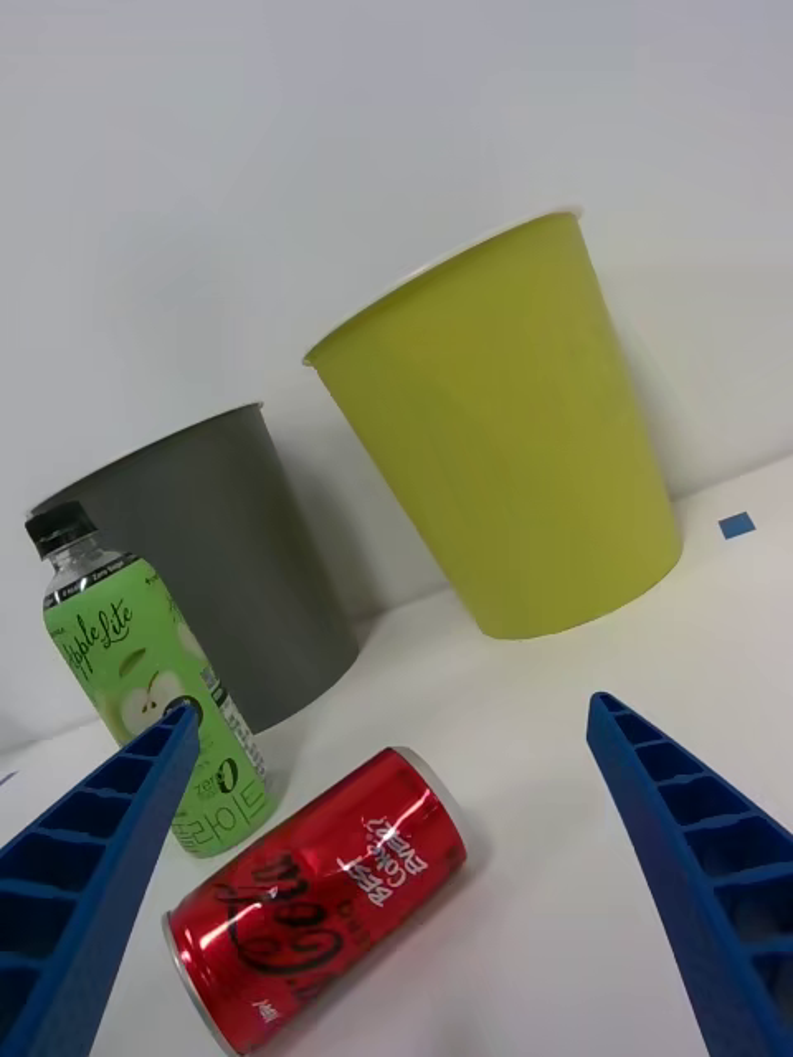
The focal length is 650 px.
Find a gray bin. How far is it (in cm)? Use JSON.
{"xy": [218, 516], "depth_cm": 46.7}
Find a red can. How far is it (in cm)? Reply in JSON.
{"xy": [255, 945], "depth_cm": 21.0}
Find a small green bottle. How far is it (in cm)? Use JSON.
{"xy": [123, 633], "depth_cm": 33.0}
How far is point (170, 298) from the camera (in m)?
0.60
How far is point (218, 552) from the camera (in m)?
0.47
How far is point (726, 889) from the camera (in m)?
0.09
